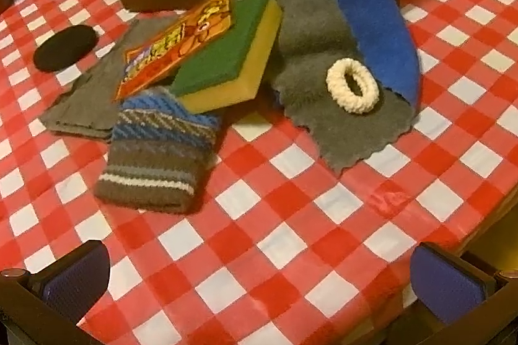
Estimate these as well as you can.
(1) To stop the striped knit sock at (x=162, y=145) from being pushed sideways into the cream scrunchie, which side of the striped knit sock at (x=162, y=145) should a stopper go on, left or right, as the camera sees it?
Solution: right
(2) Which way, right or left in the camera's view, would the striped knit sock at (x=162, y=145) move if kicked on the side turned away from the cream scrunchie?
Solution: right
